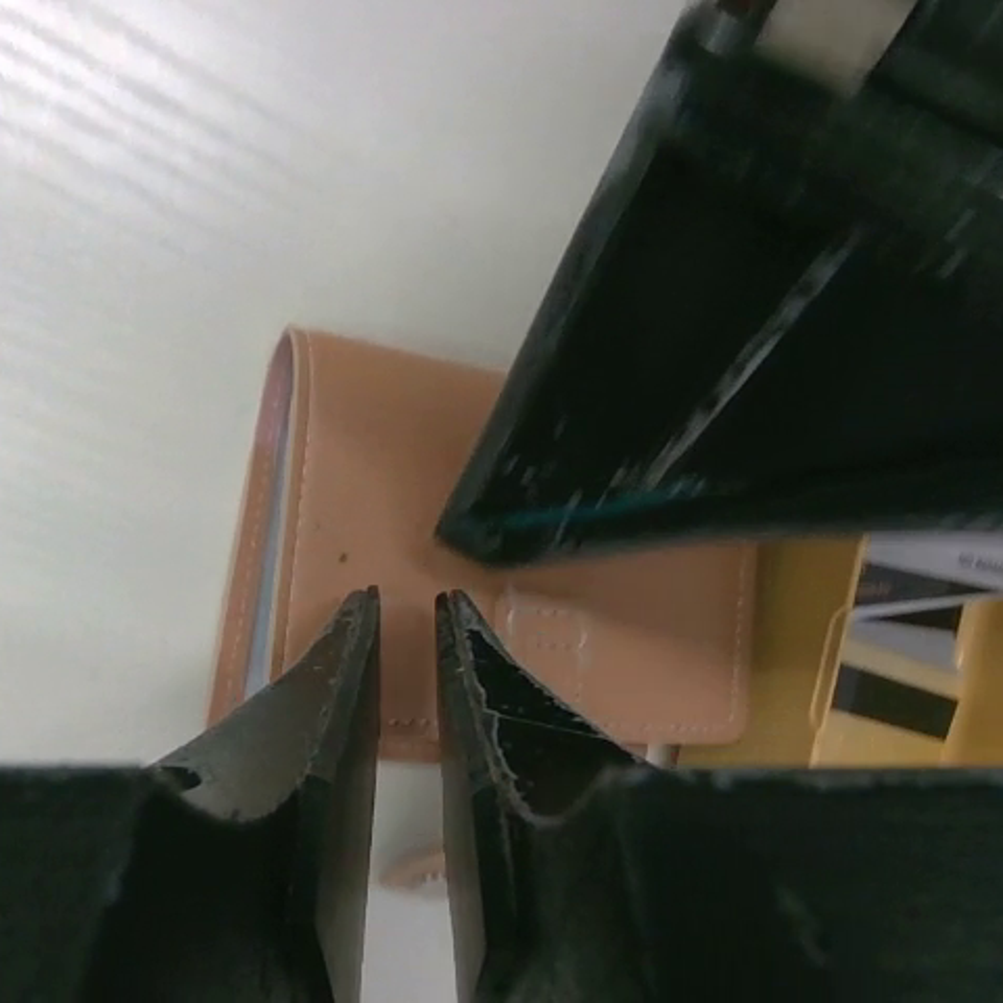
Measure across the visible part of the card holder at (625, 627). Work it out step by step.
Actual span: about 10.6 cm
Edge pixels: (241, 523), (752, 625)
Span in pixels = sqrt((752 - 241)^2 + (625 - 523)^2) = 521 px
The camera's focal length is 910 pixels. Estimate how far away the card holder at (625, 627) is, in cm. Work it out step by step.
Depth = focal length * actual span / span in pixels = 910 * 10.6 / 521 = 18.5 cm
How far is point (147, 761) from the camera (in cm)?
17.2
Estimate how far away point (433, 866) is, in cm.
19.8
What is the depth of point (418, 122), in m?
0.18
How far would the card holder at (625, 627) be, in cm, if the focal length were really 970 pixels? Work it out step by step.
Depth = focal length * actual span / span in pixels = 970 * 10.6 / 521 = 19.7 cm
